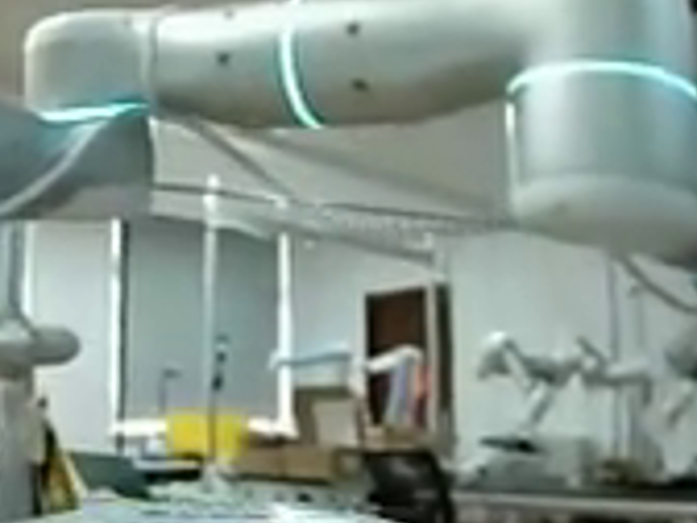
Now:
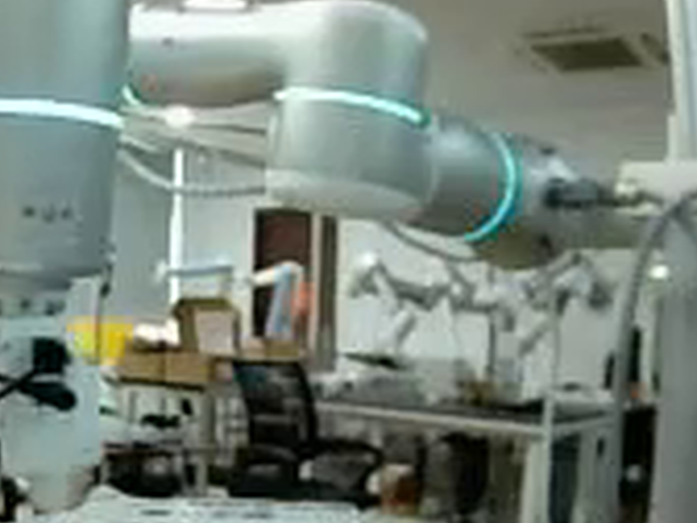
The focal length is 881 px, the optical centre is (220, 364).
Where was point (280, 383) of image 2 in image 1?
[406, 474]
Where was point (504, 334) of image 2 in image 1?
[641, 408]
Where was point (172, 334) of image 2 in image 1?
[288, 426]
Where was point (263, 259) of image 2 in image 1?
[377, 345]
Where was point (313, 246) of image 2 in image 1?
[428, 329]
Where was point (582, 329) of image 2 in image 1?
out of view
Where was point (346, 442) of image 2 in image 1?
out of view
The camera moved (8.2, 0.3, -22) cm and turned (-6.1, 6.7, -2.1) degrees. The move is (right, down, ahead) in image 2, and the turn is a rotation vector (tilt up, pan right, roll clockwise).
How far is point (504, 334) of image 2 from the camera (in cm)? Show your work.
Same point in image 1: (641, 408)
Lens distortion: too large to triangulate
Depth ~ 349.1 cm
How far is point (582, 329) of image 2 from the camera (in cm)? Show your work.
Same point in image 1: out of view, so can't triangulate
Depth ~ 469.0 cm
